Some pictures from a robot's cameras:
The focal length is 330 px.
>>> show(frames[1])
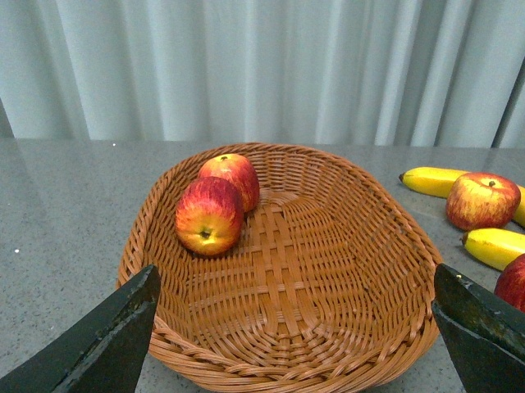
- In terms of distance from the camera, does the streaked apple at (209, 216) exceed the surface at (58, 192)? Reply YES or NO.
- NO
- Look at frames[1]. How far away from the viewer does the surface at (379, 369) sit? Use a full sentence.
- The camera's distance to the surface at (379, 369) comes out to 0.163 meters.
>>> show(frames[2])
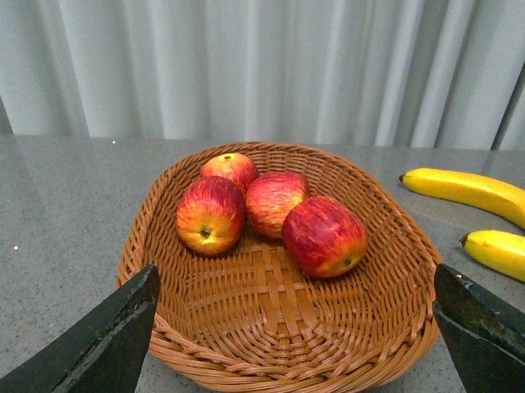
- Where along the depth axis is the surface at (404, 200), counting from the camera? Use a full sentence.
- Seen from the camera, the surface at (404, 200) lies at a depth of 0.460 meters.
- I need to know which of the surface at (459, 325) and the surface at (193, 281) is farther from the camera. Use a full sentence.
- Comparing how far the surface at (459, 325) and the surface at (193, 281) are from the camera, the farther is the surface at (193, 281).
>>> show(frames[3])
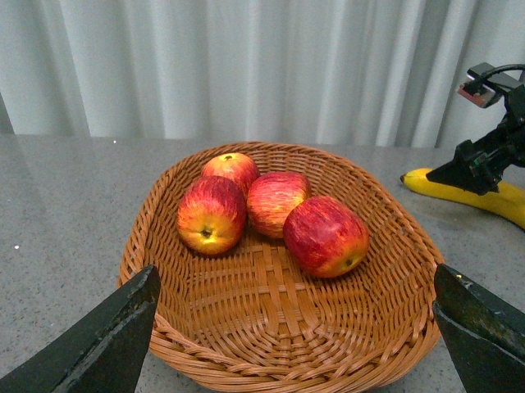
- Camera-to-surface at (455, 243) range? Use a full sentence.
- Looking through the camera, the surface at (455, 243) is about 0.375 meters away.
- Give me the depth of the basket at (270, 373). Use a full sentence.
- The basket at (270, 373) has a depth from the camera of 0.156 meters.
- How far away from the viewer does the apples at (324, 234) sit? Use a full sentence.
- The camera is separated from the apples at (324, 234) by 0.264 meters.
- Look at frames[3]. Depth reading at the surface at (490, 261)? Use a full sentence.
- From where the picture was taken, the surface at (490, 261) is about 0.350 meters away.
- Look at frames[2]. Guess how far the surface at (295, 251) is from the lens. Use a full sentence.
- The distance between the lens and the surface at (295, 251) is 0.280 meters.
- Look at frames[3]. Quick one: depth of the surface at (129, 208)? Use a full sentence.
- Relative to the camera, the surface at (129, 208) sits at a depth of 0.419 meters.
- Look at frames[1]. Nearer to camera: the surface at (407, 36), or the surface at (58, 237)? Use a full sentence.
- Of the surface at (407, 36) and the surface at (58, 237), the one in front from the camera's view is the surface at (58, 237).
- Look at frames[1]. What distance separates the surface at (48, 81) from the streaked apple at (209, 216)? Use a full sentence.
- Taking depth into account, the surface at (48, 81) and the streaked apple at (209, 216) are 0.562 meters apart.
